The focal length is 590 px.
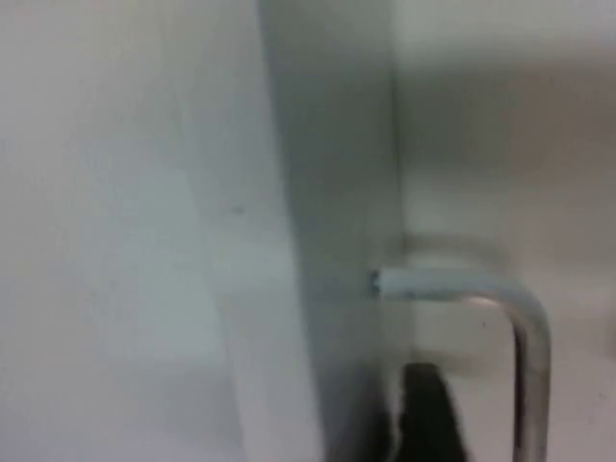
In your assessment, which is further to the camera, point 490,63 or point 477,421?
point 477,421

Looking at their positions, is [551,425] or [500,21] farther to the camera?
[551,425]

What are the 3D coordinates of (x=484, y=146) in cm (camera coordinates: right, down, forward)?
(3.7, -2.1, 12.9)

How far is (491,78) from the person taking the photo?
0.123 m

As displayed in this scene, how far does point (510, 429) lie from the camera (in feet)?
0.489

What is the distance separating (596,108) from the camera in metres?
0.117

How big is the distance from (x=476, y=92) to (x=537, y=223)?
0.031 meters

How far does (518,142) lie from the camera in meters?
0.125

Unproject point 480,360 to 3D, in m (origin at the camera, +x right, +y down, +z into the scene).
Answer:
(0.041, 0.029, 0.144)

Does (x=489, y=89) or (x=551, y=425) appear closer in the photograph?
(x=489, y=89)

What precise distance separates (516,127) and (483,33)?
20 mm

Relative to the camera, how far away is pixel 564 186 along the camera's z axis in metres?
0.125

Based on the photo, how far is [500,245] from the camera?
135 millimetres

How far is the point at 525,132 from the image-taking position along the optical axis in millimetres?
124

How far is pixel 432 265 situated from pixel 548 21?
0.058m

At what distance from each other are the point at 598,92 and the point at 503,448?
0.089m

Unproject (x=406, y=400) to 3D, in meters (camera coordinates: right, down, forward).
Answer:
(0.016, 0.027, 0.100)

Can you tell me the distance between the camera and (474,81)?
0.125 meters

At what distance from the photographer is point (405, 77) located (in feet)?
0.429

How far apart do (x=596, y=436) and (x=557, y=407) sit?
0.011 metres
